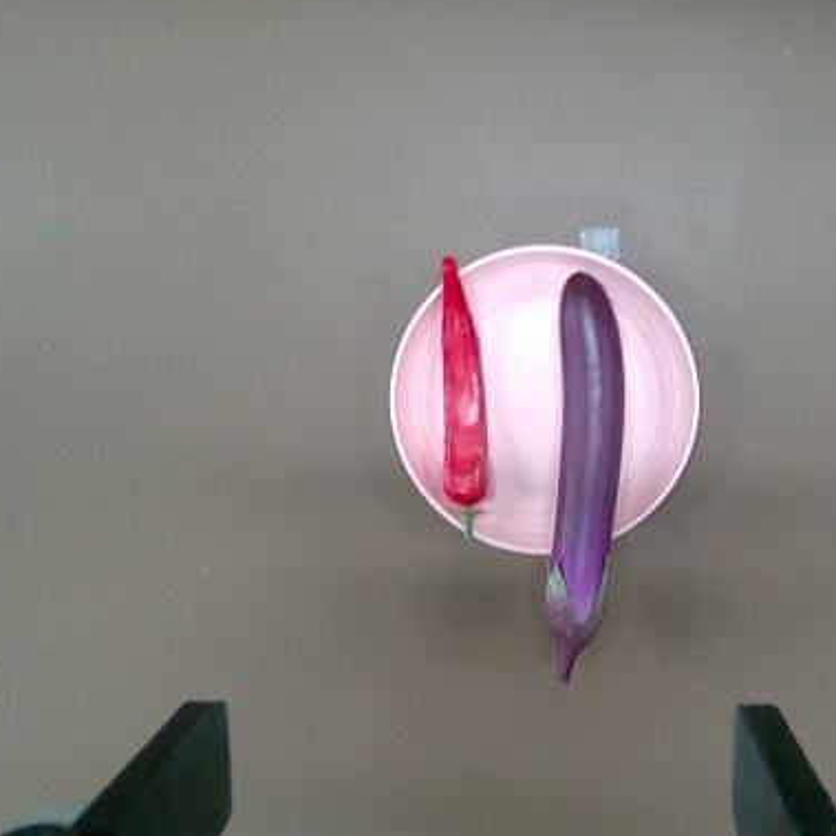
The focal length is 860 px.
1. Looking at this photo, what's the depth of the pink plate? Answer in millimeters.
563
2. I'd like the real length of the eggplant, please. Answer in millimeters.
244
3. Exceeds 20 mm in width: the eggplant?
yes
4. What's the distance from my viewpoint to the eggplant? Answer in millimeters.
523
